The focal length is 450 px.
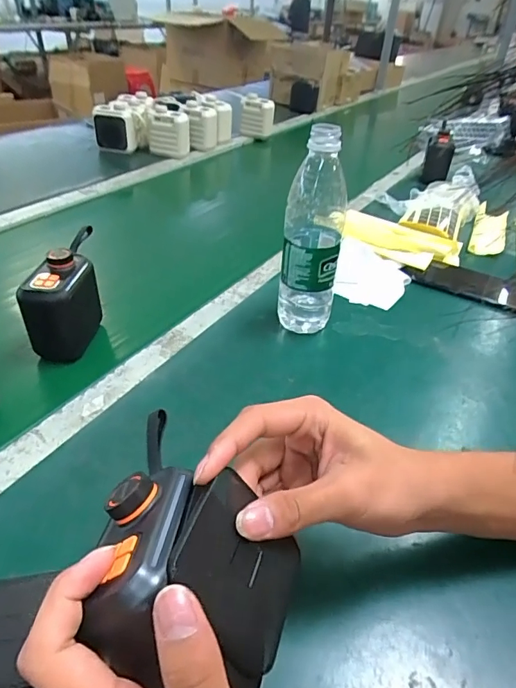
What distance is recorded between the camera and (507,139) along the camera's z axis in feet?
4.06

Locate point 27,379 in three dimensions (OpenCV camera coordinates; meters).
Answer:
(-0.243, 0.038, 0.477)

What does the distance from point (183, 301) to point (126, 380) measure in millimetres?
566

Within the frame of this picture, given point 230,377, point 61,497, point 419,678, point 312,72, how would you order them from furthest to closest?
point 312,72 → point 230,377 → point 61,497 → point 419,678

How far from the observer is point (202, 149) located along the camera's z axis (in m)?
1.11

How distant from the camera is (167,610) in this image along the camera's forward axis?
0.17 meters

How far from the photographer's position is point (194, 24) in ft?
6.68

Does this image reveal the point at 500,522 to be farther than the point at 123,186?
No

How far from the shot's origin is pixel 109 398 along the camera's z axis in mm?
448

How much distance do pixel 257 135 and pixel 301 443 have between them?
3.748 ft

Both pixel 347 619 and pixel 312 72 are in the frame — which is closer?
pixel 347 619

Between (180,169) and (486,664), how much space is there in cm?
101.2

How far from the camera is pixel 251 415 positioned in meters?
0.25

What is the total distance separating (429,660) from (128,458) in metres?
0.26

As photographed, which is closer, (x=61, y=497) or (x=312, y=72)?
(x=61, y=497)

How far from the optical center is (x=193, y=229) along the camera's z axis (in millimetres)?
875

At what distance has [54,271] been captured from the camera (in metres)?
0.47

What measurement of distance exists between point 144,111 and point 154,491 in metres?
0.99

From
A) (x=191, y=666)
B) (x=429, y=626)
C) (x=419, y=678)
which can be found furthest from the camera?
(x=429, y=626)

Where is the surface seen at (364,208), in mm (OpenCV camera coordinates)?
(204, -260, 870)

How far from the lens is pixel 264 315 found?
56.6 cm

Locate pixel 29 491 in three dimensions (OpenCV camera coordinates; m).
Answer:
(-0.182, 0.117, 0.361)

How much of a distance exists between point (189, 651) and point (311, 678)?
15.4 centimetres
